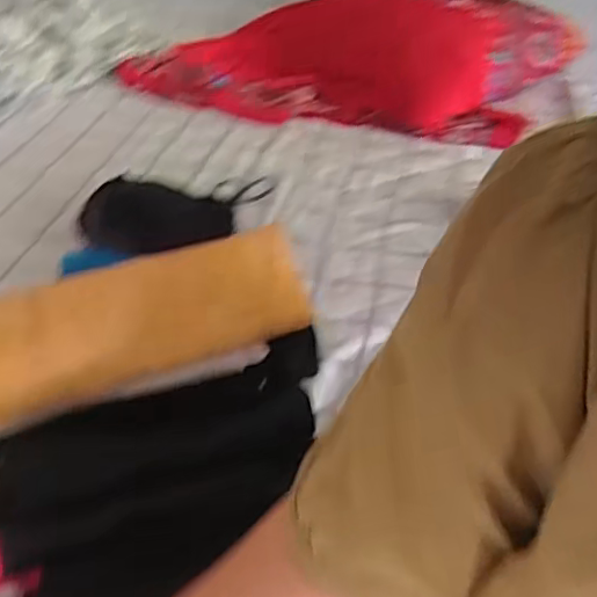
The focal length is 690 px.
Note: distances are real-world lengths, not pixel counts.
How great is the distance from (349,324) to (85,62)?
717 millimetres

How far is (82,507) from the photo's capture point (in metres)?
0.450

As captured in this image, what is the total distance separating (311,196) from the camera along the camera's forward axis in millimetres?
933

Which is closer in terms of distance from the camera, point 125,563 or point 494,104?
point 125,563

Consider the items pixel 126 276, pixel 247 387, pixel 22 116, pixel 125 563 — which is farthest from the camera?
pixel 22 116

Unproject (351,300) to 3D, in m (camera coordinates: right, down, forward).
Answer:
(0.060, 0.003, 0.785)

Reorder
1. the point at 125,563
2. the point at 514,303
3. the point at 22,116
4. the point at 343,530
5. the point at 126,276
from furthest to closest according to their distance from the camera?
the point at 22,116, the point at 126,276, the point at 125,563, the point at 343,530, the point at 514,303

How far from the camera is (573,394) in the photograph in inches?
7.81

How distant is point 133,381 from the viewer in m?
0.494

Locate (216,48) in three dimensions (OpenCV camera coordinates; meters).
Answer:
(-0.150, -0.456, 1.243)

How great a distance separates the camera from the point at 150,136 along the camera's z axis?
1.009m

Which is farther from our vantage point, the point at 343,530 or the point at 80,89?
the point at 80,89

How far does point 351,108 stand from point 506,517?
1008 mm

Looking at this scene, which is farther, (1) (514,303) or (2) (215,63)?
(2) (215,63)

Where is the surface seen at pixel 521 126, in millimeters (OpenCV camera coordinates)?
(361, -279, 1129)

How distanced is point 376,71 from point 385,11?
0.476ft

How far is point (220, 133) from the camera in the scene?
1044mm

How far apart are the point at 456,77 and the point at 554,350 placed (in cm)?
102.0

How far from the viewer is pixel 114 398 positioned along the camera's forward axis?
1.628ft

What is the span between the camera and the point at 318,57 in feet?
3.901

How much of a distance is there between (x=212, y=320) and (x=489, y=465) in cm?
31.9

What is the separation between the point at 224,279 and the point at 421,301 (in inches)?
11.18

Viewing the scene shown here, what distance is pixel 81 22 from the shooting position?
1.156m
